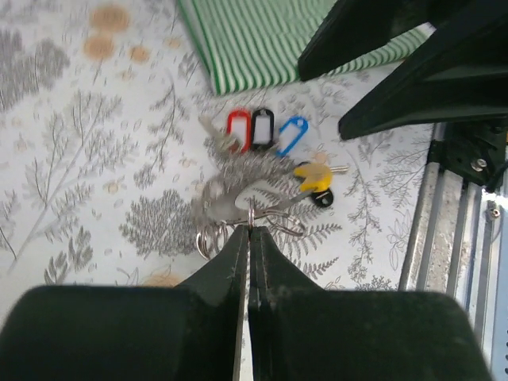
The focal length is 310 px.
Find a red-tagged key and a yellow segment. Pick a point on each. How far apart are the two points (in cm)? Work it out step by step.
Red-tagged key: pixel (239, 119), depth ≈ 29.8 cm
Yellow segment: pixel (316, 174), depth ≈ 27.3 cm
Offset across the image ≈ 8.8 cm
Depth offset = 29.8 − 27.3 = 2.5 cm
Straight-line distance = √(offset across the image² + depth offset²) = √(8.8² + 2.5²) = 9.1 cm
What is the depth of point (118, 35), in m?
0.313
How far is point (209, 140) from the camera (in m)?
0.288
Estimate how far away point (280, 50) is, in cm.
33.4
